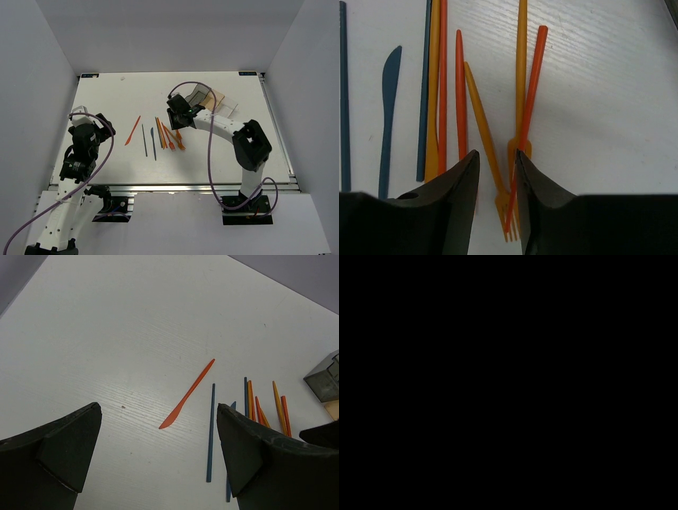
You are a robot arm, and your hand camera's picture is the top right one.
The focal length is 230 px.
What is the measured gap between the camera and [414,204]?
6.3cm

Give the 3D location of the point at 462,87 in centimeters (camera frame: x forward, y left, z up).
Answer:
(20.3, 4.1, 3.6)

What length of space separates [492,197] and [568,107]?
0.117m

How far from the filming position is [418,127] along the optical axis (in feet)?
0.715

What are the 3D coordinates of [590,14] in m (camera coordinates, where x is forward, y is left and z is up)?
(0.184, -0.067, 0.092)

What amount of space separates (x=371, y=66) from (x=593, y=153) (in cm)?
22.2

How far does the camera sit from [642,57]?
0.189 meters

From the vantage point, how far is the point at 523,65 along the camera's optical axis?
195mm

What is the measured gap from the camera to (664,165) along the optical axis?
0.691 feet

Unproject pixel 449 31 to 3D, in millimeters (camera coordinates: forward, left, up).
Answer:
(194, 51, 83)

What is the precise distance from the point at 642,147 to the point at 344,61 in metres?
0.287

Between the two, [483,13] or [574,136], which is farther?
[574,136]

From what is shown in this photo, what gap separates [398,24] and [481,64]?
0.080m

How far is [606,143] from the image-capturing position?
0.686 feet

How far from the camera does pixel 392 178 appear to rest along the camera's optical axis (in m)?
0.234

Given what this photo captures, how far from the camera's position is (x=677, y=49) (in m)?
0.186

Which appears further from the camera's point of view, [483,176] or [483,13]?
[483,176]

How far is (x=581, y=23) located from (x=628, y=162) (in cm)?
13.3

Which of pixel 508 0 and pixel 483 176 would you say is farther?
pixel 483 176

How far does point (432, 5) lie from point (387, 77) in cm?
7.6

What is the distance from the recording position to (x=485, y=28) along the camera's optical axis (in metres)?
0.192
